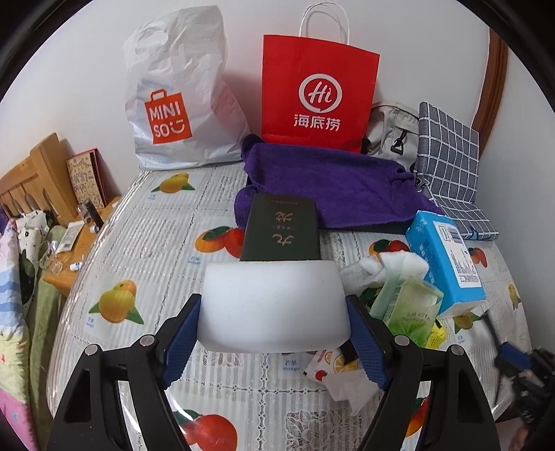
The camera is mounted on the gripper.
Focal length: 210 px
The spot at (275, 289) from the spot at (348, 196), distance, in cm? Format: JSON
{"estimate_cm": 30.8}
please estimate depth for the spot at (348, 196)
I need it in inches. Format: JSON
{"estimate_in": 14.3}
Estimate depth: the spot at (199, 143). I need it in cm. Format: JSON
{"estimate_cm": 34.4}
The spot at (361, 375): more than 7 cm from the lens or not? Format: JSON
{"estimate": true}
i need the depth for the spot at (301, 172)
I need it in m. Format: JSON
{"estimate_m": 0.403}
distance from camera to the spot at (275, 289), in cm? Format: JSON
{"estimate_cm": 10.7}
